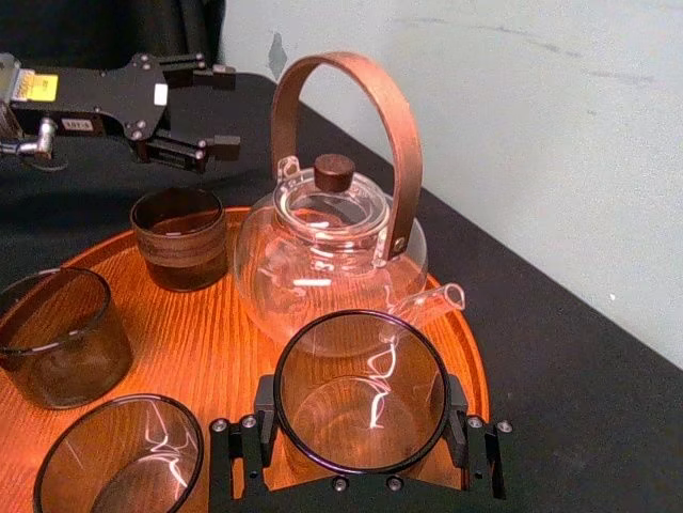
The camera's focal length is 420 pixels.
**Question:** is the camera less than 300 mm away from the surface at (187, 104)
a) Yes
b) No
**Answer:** b) No

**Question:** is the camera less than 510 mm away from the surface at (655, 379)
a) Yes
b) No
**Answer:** a) Yes

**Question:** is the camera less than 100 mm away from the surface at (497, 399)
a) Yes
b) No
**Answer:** b) No

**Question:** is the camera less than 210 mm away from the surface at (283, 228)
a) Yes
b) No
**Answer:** b) No

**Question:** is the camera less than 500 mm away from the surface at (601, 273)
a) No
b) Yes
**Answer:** b) Yes

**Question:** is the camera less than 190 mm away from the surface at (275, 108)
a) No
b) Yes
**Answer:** a) No

